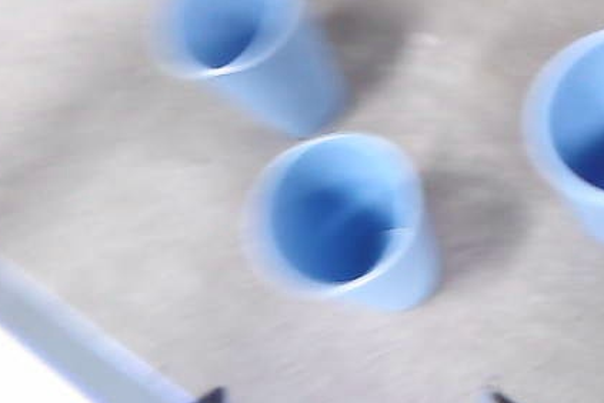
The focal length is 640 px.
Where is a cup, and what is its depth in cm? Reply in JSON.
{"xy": [339, 220], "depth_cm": 38.7}
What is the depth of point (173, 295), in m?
0.46
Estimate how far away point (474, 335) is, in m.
0.38
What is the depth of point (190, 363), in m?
0.44
